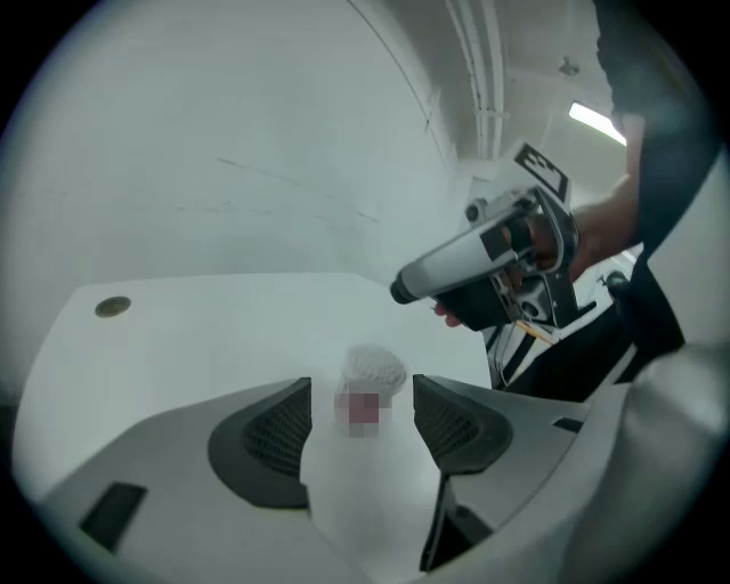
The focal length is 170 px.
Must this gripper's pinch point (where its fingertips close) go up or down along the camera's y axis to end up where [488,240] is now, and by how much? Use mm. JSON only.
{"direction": "up", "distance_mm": 84}

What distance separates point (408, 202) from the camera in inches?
53.48

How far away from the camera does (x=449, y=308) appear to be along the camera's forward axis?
13.7 cm

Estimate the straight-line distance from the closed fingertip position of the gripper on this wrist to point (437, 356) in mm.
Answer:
290

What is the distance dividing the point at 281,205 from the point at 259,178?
132 millimetres

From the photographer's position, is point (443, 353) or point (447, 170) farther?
point (447, 170)

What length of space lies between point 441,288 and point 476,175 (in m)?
2.92

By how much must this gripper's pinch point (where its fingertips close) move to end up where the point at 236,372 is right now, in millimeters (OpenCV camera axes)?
(-153, 37, 50)

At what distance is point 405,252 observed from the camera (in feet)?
5.53

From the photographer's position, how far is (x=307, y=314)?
1.111 feet

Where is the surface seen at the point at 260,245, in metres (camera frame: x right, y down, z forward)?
(-0.398, -0.183, 0.592)

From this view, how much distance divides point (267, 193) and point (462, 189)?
258.2cm

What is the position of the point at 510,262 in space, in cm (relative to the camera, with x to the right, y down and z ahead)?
(8.6, -1.8, 8.3)

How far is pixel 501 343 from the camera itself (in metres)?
1.80

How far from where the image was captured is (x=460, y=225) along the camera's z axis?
84.65 inches

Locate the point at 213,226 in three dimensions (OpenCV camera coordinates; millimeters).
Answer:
(-484, -216, 430)

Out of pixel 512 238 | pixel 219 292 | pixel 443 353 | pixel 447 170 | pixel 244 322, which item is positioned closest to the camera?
pixel 512 238

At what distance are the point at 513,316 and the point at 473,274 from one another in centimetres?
8.0

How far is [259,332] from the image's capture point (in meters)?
0.24

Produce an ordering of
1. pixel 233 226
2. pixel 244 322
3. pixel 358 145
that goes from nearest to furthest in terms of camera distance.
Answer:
pixel 244 322
pixel 233 226
pixel 358 145

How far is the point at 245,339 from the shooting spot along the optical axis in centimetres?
21.2

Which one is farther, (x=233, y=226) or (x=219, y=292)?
(x=233, y=226)

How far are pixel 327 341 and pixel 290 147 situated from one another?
69.9 centimetres

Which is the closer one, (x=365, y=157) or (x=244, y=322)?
(x=244, y=322)

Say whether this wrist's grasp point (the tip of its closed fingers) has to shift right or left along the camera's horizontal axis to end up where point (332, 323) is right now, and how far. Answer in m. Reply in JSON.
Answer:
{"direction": "left", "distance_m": 0.071}

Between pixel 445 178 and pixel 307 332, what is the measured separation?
2.46 m

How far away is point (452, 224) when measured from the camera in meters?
2.20
